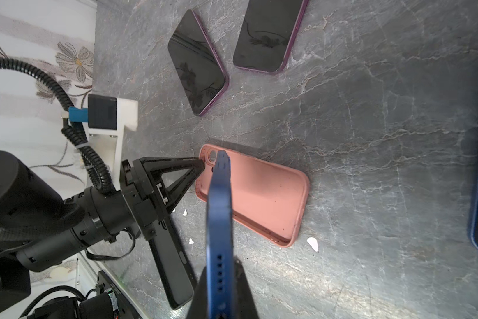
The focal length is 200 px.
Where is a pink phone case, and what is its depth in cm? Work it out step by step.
Location: (270, 187)
Edge pixels: (240, 222), (259, 159)
Span in the image = sqrt((259 - 240)**2 + (222 - 159)**2) = 66 px
Real span ~ 7.4 cm
Distance = focal length * real span / span in the image = 200 * 7.4 / 66 = 22.4 cm
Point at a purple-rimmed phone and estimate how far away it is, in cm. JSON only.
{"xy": [202, 74], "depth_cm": 28.0}
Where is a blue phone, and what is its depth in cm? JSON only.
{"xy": [221, 287], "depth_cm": 5.8}
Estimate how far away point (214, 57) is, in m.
0.265
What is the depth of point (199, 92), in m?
0.284
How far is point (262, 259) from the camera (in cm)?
22.2
